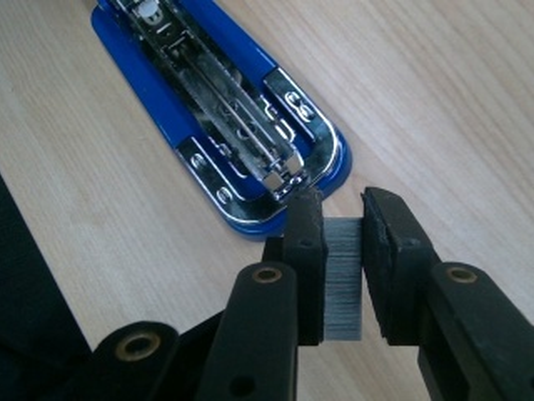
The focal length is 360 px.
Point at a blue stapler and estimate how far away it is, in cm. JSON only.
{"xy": [257, 146], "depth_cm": 12.4}
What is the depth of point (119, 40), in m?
0.16
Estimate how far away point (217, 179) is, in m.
0.14
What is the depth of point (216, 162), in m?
0.14
